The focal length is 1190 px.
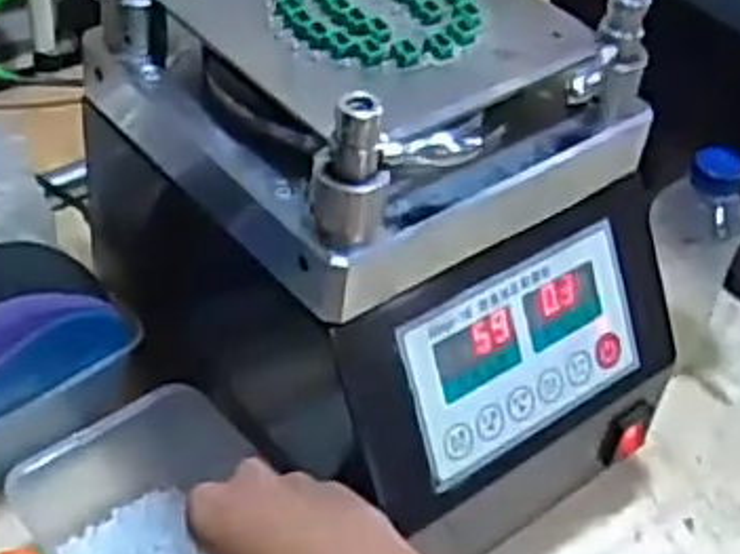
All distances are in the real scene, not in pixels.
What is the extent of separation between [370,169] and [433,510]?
177 millimetres

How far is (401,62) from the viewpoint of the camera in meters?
0.571

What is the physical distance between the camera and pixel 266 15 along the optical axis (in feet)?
1.930

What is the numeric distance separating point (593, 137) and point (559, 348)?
0.369 ft

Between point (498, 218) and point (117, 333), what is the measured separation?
0.797ft

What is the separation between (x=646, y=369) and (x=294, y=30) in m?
0.285

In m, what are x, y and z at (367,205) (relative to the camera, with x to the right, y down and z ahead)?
(-0.001, -0.032, 0.529)

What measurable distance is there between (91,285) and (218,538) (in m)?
0.224

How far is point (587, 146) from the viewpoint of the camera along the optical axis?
23.91 inches

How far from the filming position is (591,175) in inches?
24.32

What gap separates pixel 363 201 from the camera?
51.8 cm

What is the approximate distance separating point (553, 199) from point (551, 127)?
0.133 ft

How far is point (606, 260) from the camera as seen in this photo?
25.60 inches

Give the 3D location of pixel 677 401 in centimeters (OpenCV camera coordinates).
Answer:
(20.5, 8.2, 80.5)

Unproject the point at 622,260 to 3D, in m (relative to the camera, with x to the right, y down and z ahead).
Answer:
(0.139, -0.010, 0.659)

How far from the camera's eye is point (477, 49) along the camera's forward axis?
23.02 inches

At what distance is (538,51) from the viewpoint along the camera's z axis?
59.2 centimetres

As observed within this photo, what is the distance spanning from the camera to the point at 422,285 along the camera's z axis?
561 mm
